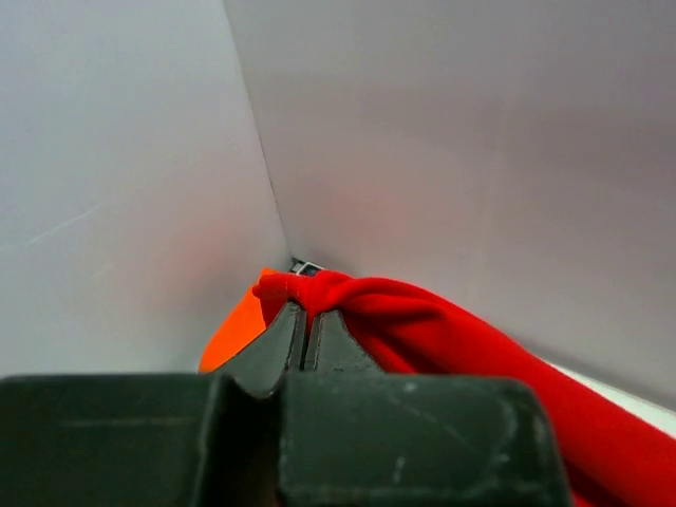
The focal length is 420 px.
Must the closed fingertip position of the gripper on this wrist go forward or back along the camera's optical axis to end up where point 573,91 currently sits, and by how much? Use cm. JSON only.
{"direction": "forward", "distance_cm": 23.7}

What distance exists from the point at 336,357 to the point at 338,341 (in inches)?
0.40

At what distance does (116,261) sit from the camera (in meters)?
0.545

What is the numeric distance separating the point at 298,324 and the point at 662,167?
0.431 meters

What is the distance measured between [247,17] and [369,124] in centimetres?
21.6

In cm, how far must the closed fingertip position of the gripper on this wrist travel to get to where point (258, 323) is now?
48.1

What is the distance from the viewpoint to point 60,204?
46.3 centimetres

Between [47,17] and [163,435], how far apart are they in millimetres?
513

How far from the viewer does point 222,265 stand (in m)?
0.715

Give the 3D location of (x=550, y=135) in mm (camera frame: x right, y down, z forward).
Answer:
(227, -125, 423)

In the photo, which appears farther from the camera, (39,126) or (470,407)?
(39,126)

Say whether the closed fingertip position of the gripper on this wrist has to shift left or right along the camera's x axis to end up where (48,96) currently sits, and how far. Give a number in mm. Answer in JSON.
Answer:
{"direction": "left", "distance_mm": 283}

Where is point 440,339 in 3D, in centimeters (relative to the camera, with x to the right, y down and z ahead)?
(4.1, 3.0, 15.1)

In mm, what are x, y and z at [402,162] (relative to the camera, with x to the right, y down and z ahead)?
(97, -127, 553)

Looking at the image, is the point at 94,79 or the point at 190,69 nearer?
the point at 94,79

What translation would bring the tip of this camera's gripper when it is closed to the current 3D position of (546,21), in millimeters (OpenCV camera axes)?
(198, -226, 215)

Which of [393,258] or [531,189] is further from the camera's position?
[393,258]

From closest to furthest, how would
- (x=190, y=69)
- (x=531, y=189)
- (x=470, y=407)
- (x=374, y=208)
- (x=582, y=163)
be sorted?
(x=470, y=407), (x=582, y=163), (x=531, y=189), (x=190, y=69), (x=374, y=208)

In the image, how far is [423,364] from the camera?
155mm

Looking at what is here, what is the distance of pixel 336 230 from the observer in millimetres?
728

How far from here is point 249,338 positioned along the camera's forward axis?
23.41 inches

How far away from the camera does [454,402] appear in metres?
0.033

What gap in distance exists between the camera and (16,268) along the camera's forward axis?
1.463 ft

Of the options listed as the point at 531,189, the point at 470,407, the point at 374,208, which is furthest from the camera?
the point at 374,208

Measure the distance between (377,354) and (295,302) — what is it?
1.62 inches

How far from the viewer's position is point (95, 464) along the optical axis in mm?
31

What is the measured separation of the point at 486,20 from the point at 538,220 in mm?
229
